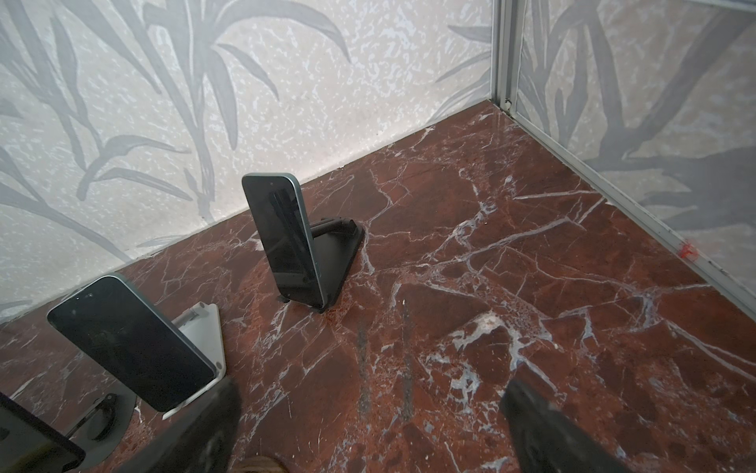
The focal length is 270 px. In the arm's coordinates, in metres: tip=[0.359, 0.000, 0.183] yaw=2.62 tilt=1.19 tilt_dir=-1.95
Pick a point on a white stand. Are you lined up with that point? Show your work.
White stand: pixel (198, 322)
Where the gripper would land, going straight down: (436, 440)
Offset right in the image ≈ -0.300 m
Offset up in the image ≈ 0.134 m
Image right, in the arm's axes = (cos(yaw), sin(yaw)) = (cos(2.62), sin(2.62)) = (-0.867, 0.498)
Image up, in the arm's axes = (-sin(yaw), cos(yaw)) = (-0.498, -0.867)
Move = offset right * image right + offset up * image up = -0.300 * (-0.867, 0.498) + 0.134 * (-0.498, -0.867) = (0.193, -0.266) m
New position = tip + move = (0.359, 0.000) + (0.193, -0.266) = (0.552, -0.266) m
Length of the move = sqrt(0.193^2 + (-0.266)^2) = 0.329 m
Lined up (within 0.02 m)? 0.329 >= 0.02, so no
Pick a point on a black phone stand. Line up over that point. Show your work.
Black phone stand: pixel (337, 233)
Where the gripper would land, going straight down: (436, 440)
Offset right in the image ≈ -0.099 m
Offset up in the image ≈ 0.228 m
Image right, in the arm's axes = (cos(yaw), sin(yaw)) = (cos(2.62), sin(2.62)) = (-0.867, 0.498)
Image up, in the arm's axes = (-sin(yaw), cos(yaw)) = (-0.498, -0.867)
Move = offset right * image right + offset up * image up = -0.099 * (-0.867, 0.498) + 0.228 * (-0.498, -0.867) = (-0.028, -0.247) m
New position = tip + move = (0.359, 0.000) + (-0.028, -0.247) = (0.331, -0.247) m
Length of the move = sqrt((-0.028)^2 + (-0.247)^2) = 0.249 m
Lined up before the move (within 0.02 m)? 0.249 >= 0.02, so no
